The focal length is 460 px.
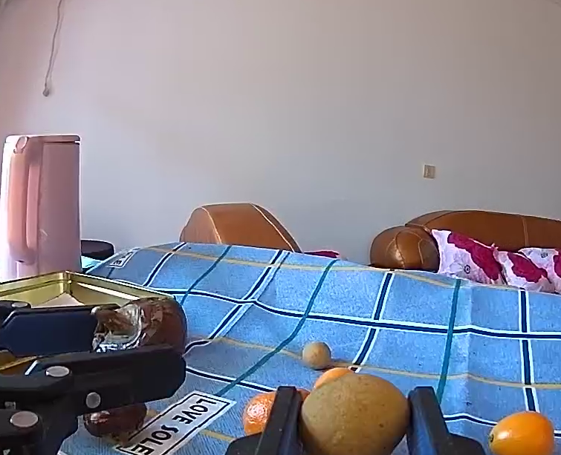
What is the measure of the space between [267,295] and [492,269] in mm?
2232

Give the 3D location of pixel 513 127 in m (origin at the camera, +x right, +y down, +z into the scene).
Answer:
(1.753, -0.822, 3.139)

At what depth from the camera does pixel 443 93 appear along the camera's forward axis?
2.998 m

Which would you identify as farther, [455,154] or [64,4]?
[455,154]

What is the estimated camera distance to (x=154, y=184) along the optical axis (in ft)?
8.644

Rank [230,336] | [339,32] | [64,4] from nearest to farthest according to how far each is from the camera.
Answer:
[230,336], [64,4], [339,32]

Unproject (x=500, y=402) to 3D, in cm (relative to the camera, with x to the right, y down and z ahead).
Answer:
(16.8, 13.4, 30.4)

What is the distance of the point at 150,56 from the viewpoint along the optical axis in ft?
8.363

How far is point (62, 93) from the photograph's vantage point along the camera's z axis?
2.446m

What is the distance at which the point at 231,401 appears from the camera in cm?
31.4

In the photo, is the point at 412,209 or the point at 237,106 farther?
the point at 412,209

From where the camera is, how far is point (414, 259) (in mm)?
2590

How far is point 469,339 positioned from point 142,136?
8.183ft

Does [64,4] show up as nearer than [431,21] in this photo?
Yes

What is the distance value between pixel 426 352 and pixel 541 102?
359.4 centimetres

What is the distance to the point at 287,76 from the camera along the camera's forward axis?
275.2 cm

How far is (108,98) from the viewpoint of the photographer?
2519 millimetres

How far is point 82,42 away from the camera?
2.437m

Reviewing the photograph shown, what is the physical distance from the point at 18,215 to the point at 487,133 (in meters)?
3.248

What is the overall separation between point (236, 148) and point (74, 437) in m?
2.555

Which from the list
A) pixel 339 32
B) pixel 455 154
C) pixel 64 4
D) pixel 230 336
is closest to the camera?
pixel 230 336

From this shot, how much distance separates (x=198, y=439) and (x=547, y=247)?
3.282 metres

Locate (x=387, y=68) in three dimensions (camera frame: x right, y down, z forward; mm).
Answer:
(685, -1087, 2895)
